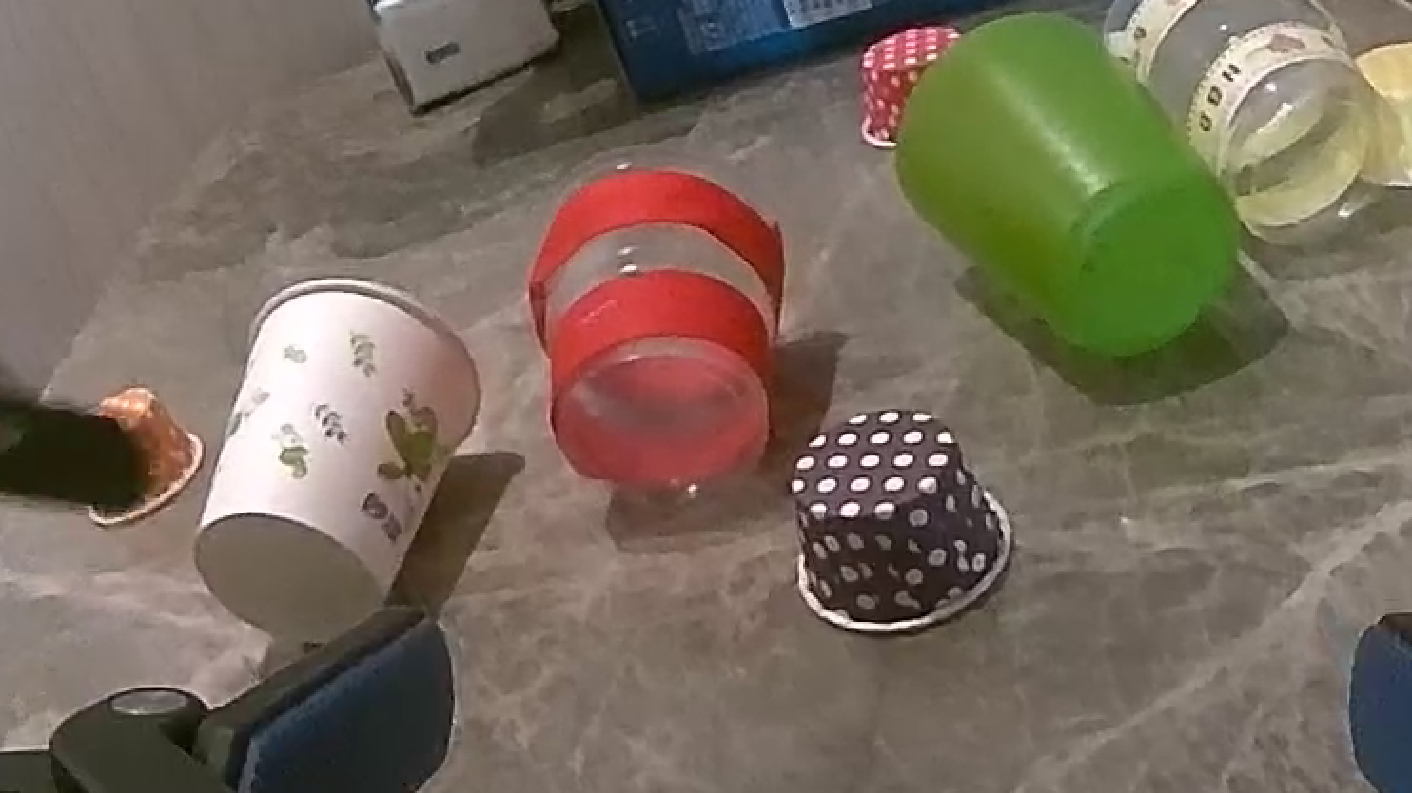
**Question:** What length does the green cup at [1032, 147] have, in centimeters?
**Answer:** Estimated 9.9 centimetres.

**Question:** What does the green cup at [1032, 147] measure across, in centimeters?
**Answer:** Maybe 6.2 centimetres.

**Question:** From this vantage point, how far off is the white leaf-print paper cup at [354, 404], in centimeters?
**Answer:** About 34.7 centimetres from the camera.

